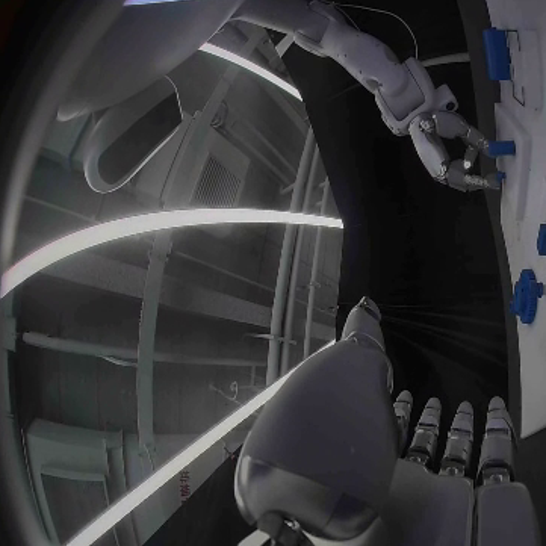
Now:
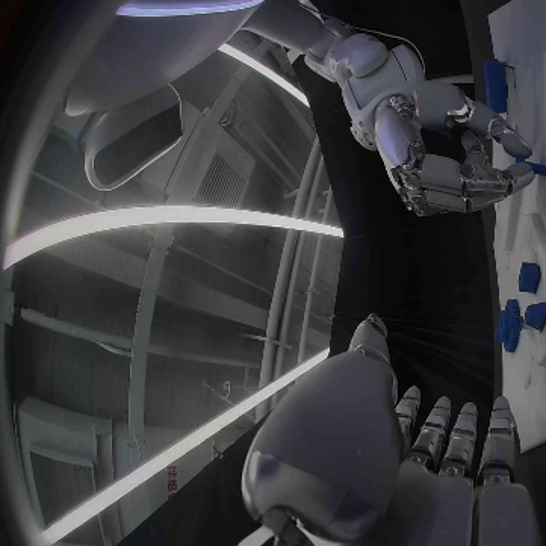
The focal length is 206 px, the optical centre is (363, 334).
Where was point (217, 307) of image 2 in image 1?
[219, 309]
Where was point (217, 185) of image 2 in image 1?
[212, 186]
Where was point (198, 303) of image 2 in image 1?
[201, 306]
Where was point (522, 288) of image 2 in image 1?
[541, 251]
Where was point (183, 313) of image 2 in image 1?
[186, 318]
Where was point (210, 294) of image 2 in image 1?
[212, 296]
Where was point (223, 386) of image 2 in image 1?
[230, 387]
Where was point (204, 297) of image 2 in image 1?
[207, 300]
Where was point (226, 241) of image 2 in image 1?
[224, 242]
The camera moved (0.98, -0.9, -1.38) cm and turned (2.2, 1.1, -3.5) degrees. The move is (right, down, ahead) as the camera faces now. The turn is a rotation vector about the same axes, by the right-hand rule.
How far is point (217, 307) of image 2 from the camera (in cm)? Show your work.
Same point in image 1: (219, 309)
Lens distortion: too large to triangulate
Depth by eye ≈ 209.5 cm
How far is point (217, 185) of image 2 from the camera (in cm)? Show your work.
Same point in image 1: (212, 186)
Lens distortion: too large to triangulate
Depth by eye ≈ 204.8 cm
